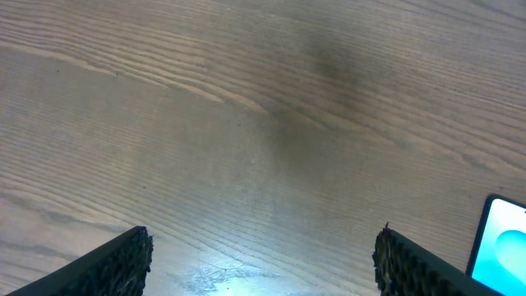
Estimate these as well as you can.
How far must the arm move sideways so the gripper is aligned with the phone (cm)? Around 25.4 cm to the right.
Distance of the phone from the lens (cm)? Approximately 28.8 cm.
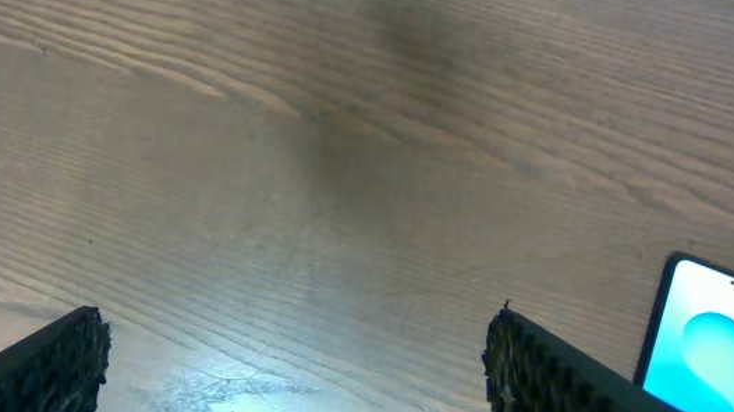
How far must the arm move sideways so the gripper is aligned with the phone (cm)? Around 25.2 cm to the right.
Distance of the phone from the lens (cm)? Approximately 28.9 cm.
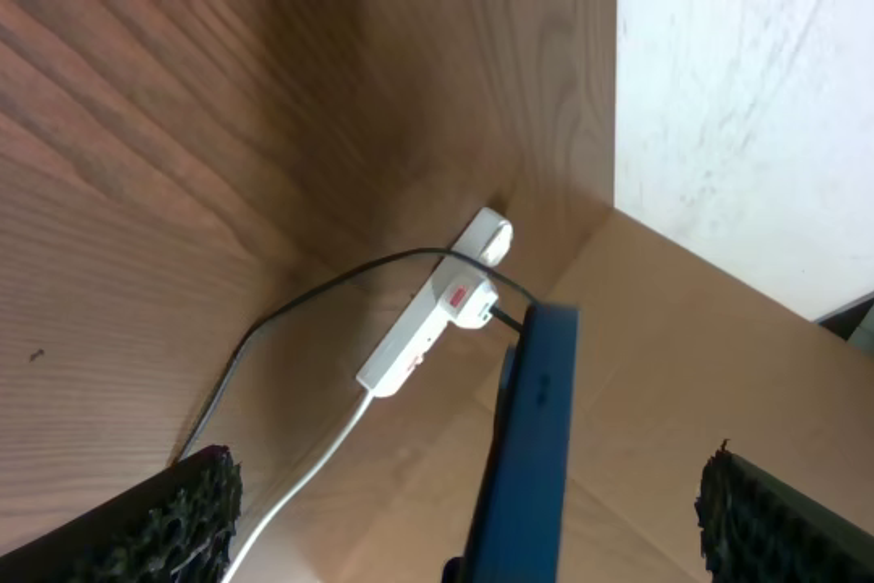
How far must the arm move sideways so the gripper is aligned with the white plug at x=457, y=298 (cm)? Around 1.8 cm to the left.
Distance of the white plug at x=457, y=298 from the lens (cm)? Approximately 47.3 cm.
